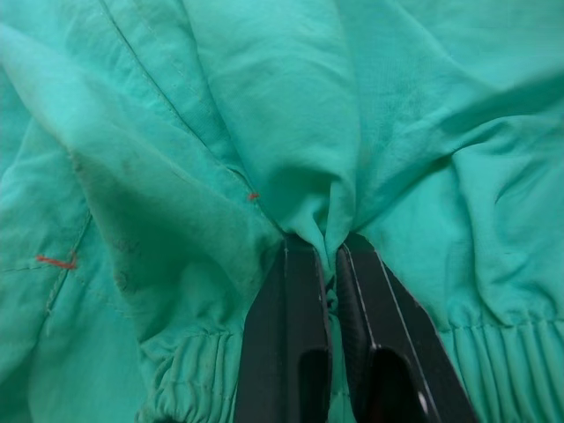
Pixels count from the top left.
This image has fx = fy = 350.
What is the direct line distance between the spot at (194, 337) and the spot at (79, 326)? Answer in cm.
My estimate is 3.2 cm.
the spot at (434, 345) further than 10 cm from cam
Return a boolean.
false
Looking at this photo, what's the depth of the spot at (91, 240)? Answer in cm.
9.4 cm or so.
How far off is the spot at (79, 326) from whoever took this picture? Answer in cm.
Maybe 9.2 cm.
How far off is the spot at (264, 247) from whoever took this picture? Answer in cm.
Approximately 8.7 cm.
the camera and the spot at (285, 138) less than 16 cm apart? Return a boolean.
true
Need depth of the spot at (194, 337) from the camera. Answer in cm.
The depth is 8.8 cm.
